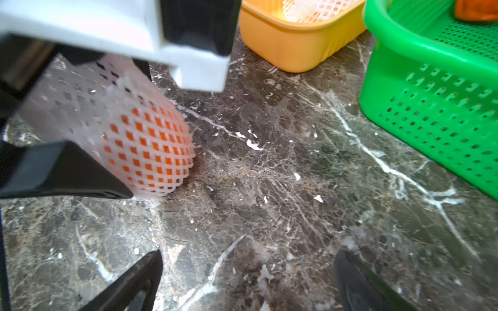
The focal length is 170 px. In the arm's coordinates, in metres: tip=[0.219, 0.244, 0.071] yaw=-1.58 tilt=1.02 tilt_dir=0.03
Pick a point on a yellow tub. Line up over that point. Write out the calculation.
Yellow tub: pixel (294, 46)
Where the gripper would land: (251, 264)
Gap right in the picture ≈ 0.055 m
Gap up in the picture ≈ 0.212 m
Picture right, in the arm's axes = (cos(yaw), sin(yaw)) = (cos(-1.58), sin(-1.58)) = (-0.009, -1.000)
Picture up, in the arm's axes = (-sin(yaw), cos(yaw)) = (1.000, -0.009)
Move = gap right × picture right + gap up × picture up = 0.055 × (-0.009, -1.000) + 0.212 × (1.000, -0.009) = (0.212, -0.057) m
Goal = tip + move = (0.219, 0.244) + (0.212, -0.057) = (0.431, 0.187) m
Length of the move = √(0.212² + (-0.057)²) = 0.220 m
Lined up before moving (within 0.02 m)? 0.220 ≥ 0.02, so no
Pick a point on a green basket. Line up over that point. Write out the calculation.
Green basket: pixel (429, 95)
Where the gripper would land: (251, 264)
Gap right in the picture ≈ 0.141 m
Gap up in the picture ≈ 0.104 m
Picture right, in the arm's axes = (cos(yaw), sin(yaw)) = (cos(-1.58), sin(-1.58)) = (-0.009, -1.000)
Picture up, in the arm's axes = (-sin(yaw), cos(yaw)) = (1.000, -0.009)
Move = gap right × picture right + gap up × picture up = 0.141 × (-0.009, -1.000) + 0.104 × (1.000, -0.009) = (0.103, -0.142) m
Goal = tip + move = (0.219, 0.244) + (0.103, -0.142) = (0.322, 0.102) m
Length of the move = √(0.103² + (-0.142)²) = 0.175 m
Lined up before moving (within 0.02 m)? 0.175 ≥ 0.02, so no
